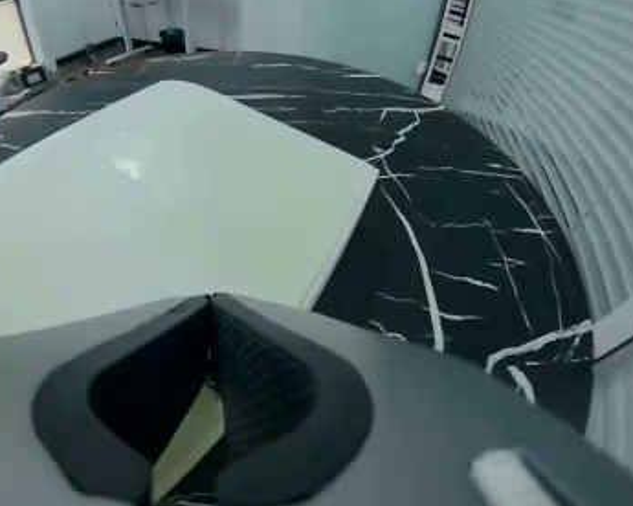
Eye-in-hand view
- Taking 4m as the threshold, is the surface at (x=421, y=85) beyond it from the camera? Answer yes or no.
- no
- Taking 0.9m as the threshold, is the surface at (x=197, y=26) beyond it from the camera? Answer yes or no.
- yes
- Taking 0.6m as the threshold, is the surface at (x=79, y=26) beyond it from the camera? Answer yes or no.
- yes
- Taking 1m as the threshold, is the surface at (x=164, y=17) beyond it from the camera? Answer yes or no.
- yes
- Taking 3.2m as the threshold, is the surface at (x=222, y=46) beyond it from the camera? Answer yes or no.
- no
- Taking 0.4m as the threshold, is the surface at (x=44, y=21) beyond it from the camera? Answer yes or no.
- yes
- Compute the depth of the surface at (x=111, y=24) in camera coordinates. Report lengths in m.
- Estimated at 1.68m.
